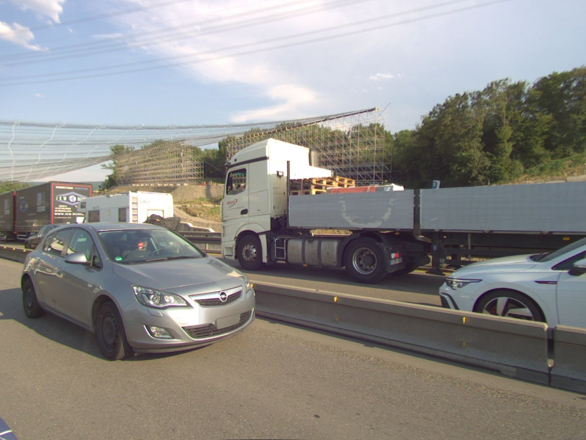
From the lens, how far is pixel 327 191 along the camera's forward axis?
9.99 meters

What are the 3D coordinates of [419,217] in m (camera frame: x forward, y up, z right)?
(7.65, 0.05, 2.57)

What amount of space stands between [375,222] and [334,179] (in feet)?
9.60

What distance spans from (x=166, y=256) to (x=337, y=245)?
4.66 m

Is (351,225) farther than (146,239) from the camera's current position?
Yes

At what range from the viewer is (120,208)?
1595cm

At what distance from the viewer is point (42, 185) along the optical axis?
22.2 m

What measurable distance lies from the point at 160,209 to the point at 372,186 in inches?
444

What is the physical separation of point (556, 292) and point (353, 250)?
4.73 meters

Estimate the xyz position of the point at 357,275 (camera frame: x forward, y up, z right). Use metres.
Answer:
(8.56, -1.24, 1.48)

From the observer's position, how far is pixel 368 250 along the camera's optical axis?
8.71 m

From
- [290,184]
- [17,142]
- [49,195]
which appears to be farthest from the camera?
[17,142]

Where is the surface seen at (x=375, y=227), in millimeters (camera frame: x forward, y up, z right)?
(8313, -157, 1827)

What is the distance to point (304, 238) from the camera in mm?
9800

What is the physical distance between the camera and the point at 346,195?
8720mm

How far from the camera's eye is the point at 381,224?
323 inches

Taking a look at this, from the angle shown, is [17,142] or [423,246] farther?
[17,142]

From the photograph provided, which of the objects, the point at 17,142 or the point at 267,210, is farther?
the point at 17,142

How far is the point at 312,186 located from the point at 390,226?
2.28m

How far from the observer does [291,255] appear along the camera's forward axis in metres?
9.77

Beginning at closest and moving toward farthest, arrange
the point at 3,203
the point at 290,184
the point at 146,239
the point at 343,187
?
the point at 146,239
the point at 290,184
the point at 343,187
the point at 3,203

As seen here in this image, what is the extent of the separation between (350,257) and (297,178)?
99.5 inches

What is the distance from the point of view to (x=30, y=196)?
929 inches
